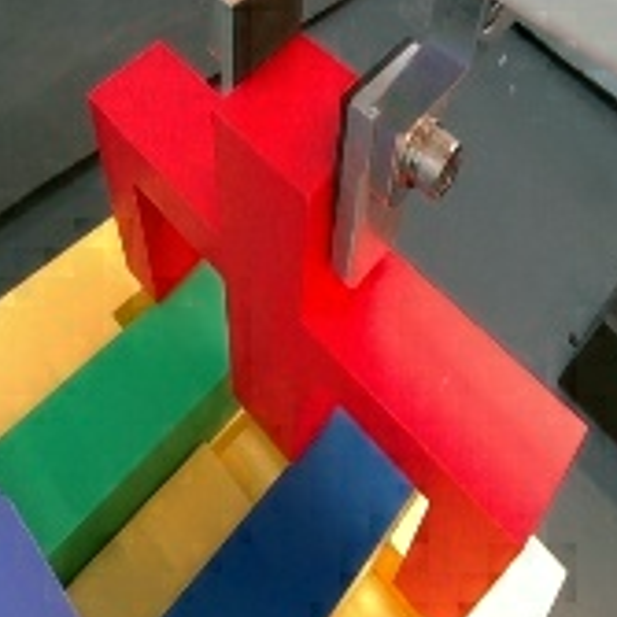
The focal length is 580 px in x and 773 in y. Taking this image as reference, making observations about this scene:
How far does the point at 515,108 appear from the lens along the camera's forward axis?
0.478m

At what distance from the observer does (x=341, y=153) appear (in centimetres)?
12.2

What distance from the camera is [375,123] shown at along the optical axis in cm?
11.0

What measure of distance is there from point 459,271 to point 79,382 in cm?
25.6

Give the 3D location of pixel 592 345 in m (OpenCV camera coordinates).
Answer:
(0.157, 0.015, 0.329)

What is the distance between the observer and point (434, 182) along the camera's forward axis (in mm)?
115

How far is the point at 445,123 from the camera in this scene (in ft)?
1.480

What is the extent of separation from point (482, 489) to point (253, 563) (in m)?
0.085

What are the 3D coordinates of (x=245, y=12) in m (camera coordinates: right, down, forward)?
(-0.014, -0.049, 0.128)

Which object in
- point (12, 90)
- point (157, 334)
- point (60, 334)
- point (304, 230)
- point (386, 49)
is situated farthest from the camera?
point (386, 49)

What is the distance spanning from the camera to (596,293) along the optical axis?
0.399m

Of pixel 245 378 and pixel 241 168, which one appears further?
pixel 245 378

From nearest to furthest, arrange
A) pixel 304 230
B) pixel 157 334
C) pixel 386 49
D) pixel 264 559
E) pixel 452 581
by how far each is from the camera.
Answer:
pixel 304 230
pixel 452 581
pixel 264 559
pixel 157 334
pixel 386 49

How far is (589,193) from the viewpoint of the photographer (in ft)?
1.462

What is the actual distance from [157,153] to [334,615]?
12.8cm

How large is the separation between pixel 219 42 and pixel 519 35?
0.473 meters

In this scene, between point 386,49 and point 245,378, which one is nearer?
point 245,378

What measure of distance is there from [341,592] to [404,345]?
0.078 meters

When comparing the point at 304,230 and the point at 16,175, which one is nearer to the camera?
the point at 304,230

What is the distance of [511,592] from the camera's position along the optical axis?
0.232 m

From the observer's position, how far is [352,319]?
148 mm

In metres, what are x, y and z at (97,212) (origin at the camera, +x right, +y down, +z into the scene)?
(-0.129, -0.044, 0.347)

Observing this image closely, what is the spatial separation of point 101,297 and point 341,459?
123 mm
